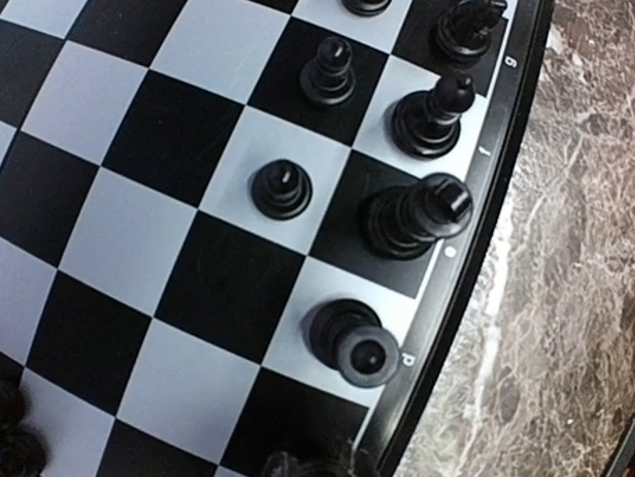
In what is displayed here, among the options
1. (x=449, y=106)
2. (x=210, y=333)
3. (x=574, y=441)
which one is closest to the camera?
(x=449, y=106)

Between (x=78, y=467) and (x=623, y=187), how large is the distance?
205 millimetres

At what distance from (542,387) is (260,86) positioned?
0.131 m

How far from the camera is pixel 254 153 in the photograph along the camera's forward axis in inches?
4.98

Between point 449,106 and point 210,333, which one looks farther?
point 210,333

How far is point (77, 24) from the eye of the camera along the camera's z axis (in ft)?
0.414

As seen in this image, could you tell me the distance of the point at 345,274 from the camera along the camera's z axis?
0.126 meters

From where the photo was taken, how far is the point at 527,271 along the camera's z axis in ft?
0.480

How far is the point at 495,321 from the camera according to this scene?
144 millimetres

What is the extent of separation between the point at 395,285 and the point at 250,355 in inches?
1.67

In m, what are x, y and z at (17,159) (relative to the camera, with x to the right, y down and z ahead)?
(-0.090, -0.023, 0.122)

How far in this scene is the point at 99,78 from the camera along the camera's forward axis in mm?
125

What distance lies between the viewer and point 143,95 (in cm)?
12.6

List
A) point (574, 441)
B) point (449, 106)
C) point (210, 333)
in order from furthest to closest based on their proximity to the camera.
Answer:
point (574, 441), point (210, 333), point (449, 106)

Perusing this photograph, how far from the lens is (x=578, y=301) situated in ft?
0.482

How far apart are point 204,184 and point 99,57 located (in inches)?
2.08

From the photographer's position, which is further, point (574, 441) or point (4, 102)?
point (574, 441)

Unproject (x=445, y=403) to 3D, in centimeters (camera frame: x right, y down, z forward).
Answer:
(4.0, 5.2, 14.2)

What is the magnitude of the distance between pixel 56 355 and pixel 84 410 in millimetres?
18

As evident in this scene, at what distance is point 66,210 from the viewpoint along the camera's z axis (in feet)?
0.400

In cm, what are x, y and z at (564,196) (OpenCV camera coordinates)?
(8.5, -1.4, 14.9)

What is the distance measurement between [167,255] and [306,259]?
0.037 metres

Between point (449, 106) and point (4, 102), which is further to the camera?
point (4, 102)
